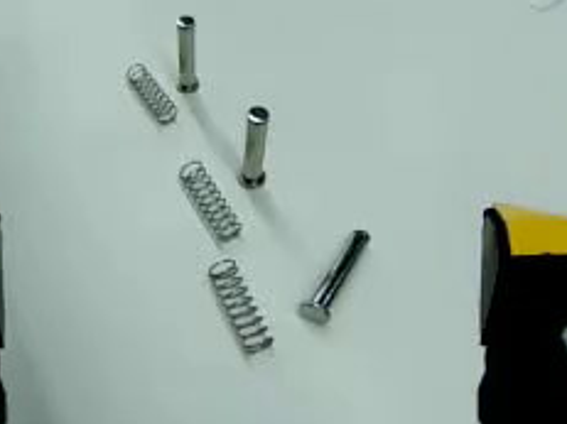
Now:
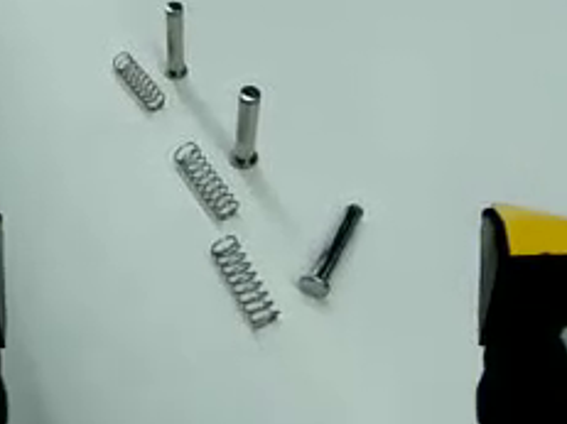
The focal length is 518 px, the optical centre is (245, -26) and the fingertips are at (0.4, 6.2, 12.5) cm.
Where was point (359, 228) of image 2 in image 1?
[365, 254]
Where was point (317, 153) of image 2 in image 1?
[326, 174]
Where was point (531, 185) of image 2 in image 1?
[537, 191]
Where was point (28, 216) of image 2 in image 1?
[32, 222]
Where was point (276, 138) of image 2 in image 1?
[284, 154]
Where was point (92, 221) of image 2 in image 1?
[96, 234]
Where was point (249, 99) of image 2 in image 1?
[257, 120]
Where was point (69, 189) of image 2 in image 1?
[76, 200]
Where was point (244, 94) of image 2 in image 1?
[252, 115]
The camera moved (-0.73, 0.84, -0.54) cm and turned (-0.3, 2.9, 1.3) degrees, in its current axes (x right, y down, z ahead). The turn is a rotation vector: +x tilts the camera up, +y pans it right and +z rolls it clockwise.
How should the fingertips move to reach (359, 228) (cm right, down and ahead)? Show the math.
Match in image 1: (365, 254)
Lens distortion: too large to triangulate
Depth by eye ~ 26.1 cm
Right of the camera ~ 6.4 cm
Down from the camera ~ 14.3 cm
Offset = (right, down, depth) - fingertips = (6.4, 14.3, 26.1) - (0.4, 6.2, 12.5) = (6.0, 8.1, 13.6) cm
Between the fingers? no
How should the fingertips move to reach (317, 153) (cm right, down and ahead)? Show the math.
Match in image 1: (326, 174)
Lens distortion: too large to triangulate
Depth by eye ~ 30.9 cm
Right of the camera ~ 4.6 cm
Down from the camera ~ 11.2 cm
Offset = (right, down, depth) - fingertips = (4.6, 11.2, 30.9) - (0.4, 6.2, 12.5) = (4.2, 5.0, 18.4) cm
Between the fingers? no
